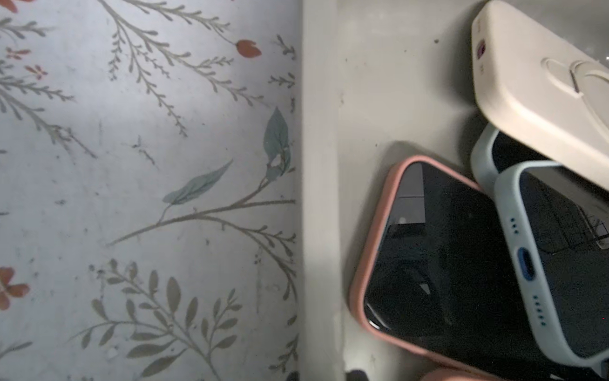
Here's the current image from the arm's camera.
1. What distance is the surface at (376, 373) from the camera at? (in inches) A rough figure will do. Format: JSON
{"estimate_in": 5}
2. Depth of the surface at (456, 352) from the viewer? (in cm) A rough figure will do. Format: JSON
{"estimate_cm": 12}
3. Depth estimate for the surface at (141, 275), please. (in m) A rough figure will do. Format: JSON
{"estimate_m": 0.12}
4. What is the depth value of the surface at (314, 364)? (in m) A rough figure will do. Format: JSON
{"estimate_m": 0.06}
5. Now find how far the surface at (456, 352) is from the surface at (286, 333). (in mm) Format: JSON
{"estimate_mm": 69}
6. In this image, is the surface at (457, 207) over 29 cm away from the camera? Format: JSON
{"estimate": false}
